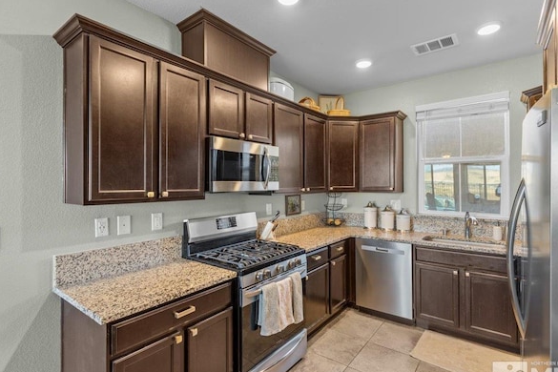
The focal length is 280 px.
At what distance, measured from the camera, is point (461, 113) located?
329 centimetres

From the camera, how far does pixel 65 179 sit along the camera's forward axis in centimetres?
176

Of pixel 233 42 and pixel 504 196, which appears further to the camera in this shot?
pixel 504 196

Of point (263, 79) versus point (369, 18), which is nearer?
point (369, 18)

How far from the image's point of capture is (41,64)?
1.72m

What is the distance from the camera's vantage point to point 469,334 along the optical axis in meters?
2.72

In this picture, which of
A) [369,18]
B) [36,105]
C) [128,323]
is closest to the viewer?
[128,323]

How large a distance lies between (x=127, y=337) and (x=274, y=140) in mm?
1964

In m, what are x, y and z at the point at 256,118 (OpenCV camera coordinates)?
(-0.21, -0.61, 2.60)

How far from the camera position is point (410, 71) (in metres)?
3.30

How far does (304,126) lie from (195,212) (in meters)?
1.60

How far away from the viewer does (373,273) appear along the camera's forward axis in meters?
3.24

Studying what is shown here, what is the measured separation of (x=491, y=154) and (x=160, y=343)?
363 centimetres

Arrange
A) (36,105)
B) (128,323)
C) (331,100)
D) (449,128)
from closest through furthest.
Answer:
(128,323), (36,105), (449,128), (331,100)

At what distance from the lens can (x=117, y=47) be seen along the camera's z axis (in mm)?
1697

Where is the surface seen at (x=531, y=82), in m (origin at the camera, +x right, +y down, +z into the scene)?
(2.63, -1.08, 2.88)

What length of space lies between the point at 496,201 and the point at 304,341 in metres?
2.57

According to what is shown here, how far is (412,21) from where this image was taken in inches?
89.8

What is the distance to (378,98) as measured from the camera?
3890 mm

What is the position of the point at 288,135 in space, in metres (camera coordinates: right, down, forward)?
(0.10, -0.53, 3.03)

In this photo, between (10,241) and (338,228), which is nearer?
(10,241)

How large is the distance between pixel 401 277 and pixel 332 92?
2609 mm

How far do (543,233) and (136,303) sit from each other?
71.5 inches
